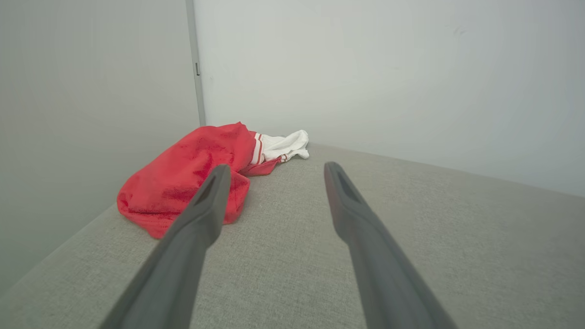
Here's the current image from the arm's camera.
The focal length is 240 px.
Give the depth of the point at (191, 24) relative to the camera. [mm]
625 mm
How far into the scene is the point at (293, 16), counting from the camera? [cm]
57.1 cm
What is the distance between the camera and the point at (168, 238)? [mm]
71 mm
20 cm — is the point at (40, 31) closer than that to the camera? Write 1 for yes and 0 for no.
0
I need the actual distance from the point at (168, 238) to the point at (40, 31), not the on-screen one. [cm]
49.1 cm
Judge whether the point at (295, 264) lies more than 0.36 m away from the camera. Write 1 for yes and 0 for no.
0
